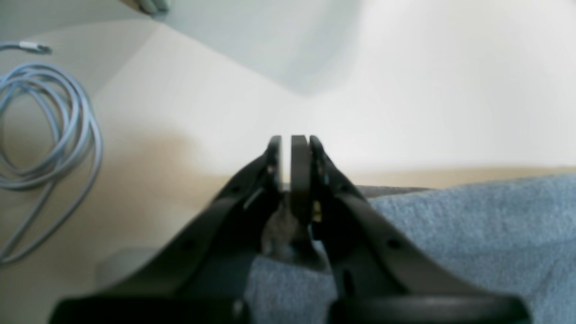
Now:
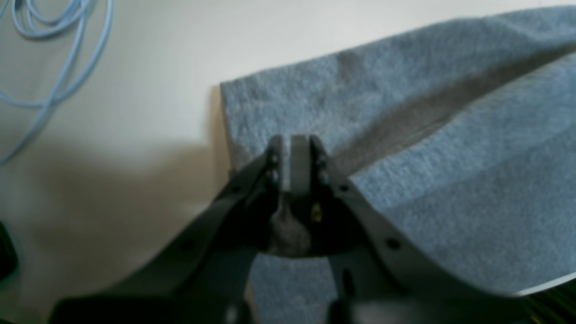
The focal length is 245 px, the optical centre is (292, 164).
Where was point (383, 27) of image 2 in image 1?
hidden
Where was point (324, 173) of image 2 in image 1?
on the gripper
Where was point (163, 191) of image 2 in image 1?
out of view
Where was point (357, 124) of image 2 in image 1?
out of view
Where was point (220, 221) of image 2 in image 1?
on the gripper
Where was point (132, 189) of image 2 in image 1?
out of view
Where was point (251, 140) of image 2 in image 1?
out of view
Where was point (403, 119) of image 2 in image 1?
out of view
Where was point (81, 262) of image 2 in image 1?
out of view
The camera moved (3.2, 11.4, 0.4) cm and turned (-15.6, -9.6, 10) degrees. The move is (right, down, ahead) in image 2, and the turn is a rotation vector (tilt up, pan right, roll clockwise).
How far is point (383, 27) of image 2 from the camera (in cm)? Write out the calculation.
Same point in image 1: hidden, so can't triangulate
Depth ≈ 18.2 cm
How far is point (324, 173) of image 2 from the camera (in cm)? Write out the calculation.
Same point in image 1: it moves with the camera, so can't triangulate
Depth ≈ 9.7 cm
